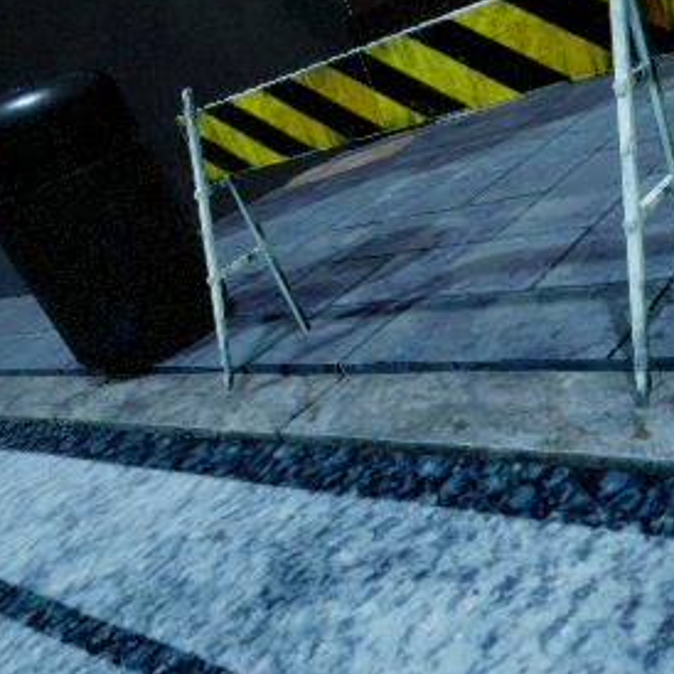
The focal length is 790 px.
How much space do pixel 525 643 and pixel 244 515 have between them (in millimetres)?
870

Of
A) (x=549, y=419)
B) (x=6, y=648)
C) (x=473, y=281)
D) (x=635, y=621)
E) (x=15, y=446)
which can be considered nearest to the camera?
(x=635, y=621)

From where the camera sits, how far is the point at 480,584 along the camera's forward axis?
1.19m

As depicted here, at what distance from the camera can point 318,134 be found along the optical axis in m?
2.05

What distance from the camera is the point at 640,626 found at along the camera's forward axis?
963 mm

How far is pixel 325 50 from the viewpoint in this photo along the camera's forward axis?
6.07 metres

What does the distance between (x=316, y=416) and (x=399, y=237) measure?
1.32 m

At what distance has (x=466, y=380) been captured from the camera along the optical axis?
1.80 m

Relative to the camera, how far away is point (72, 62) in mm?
4869

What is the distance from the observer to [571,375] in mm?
1605

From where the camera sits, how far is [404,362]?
198 centimetres

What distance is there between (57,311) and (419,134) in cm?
316

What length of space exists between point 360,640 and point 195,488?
3.05 feet

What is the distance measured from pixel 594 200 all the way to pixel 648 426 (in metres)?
1.39

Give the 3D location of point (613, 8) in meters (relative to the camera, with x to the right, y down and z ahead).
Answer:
(0.48, -0.56, 1.33)

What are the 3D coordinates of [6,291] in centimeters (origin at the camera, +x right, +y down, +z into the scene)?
(-216, -27, 594)

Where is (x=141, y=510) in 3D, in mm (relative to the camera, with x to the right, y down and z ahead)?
(-453, 429, 2012)

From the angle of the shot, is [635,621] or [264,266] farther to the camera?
[264,266]

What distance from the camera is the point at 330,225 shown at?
387cm

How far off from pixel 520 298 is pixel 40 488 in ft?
4.89

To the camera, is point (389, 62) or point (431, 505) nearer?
point (431, 505)

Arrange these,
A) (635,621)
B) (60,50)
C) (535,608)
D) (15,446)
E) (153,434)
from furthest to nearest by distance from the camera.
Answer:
(60,50) → (15,446) → (153,434) → (535,608) → (635,621)

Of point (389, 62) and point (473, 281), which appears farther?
point (473, 281)
